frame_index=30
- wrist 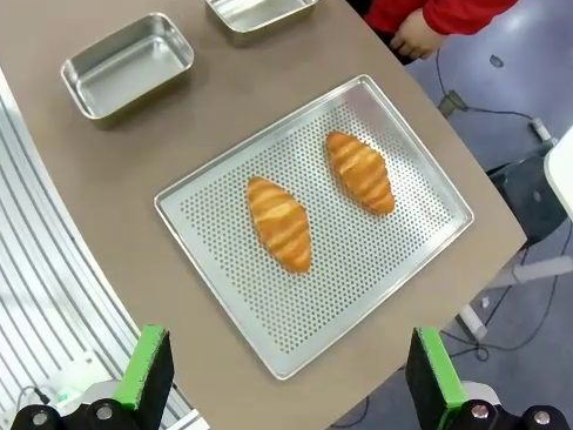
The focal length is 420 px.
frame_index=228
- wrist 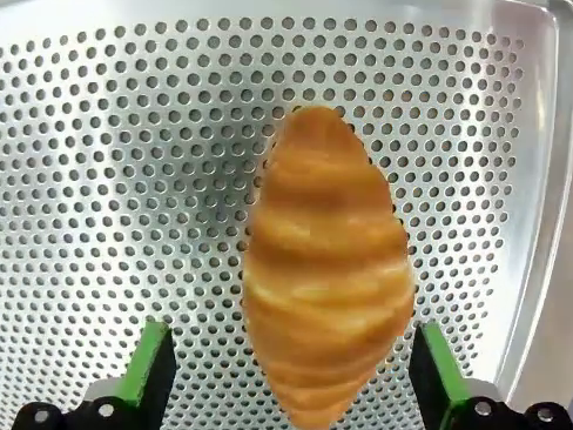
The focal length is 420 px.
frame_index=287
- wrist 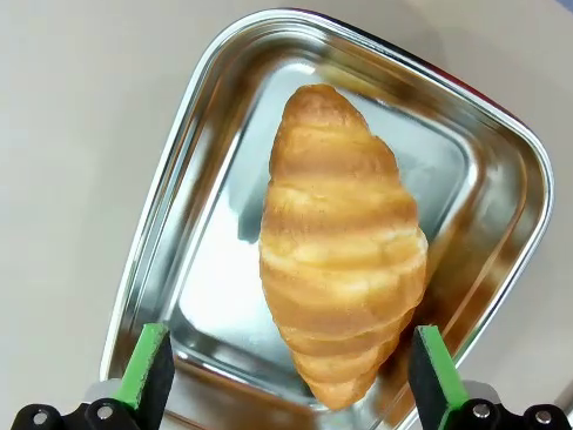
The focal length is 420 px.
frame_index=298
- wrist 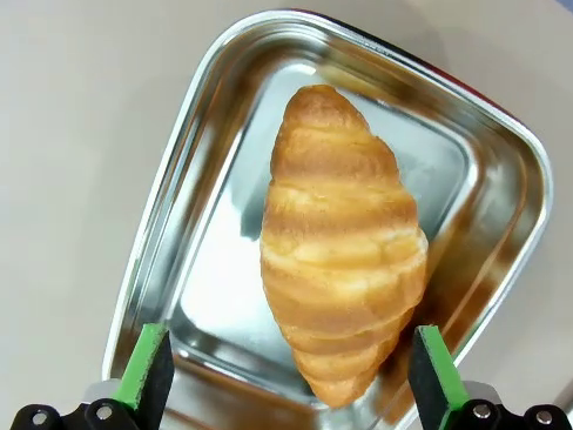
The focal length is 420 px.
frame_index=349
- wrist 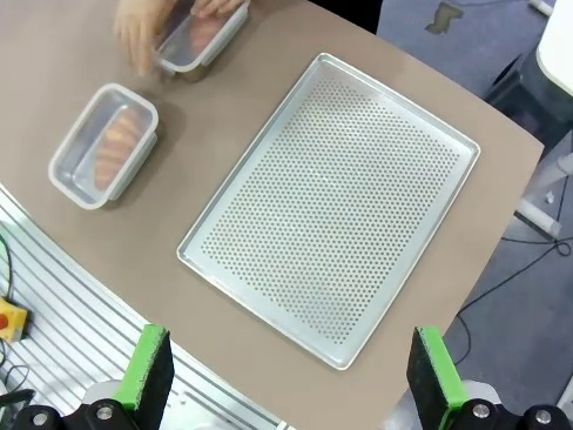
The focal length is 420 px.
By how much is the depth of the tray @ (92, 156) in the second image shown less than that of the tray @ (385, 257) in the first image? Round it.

46 cm.

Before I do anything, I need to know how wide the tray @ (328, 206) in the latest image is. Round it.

31 cm.

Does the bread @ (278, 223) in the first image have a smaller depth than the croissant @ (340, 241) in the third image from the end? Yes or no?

No.

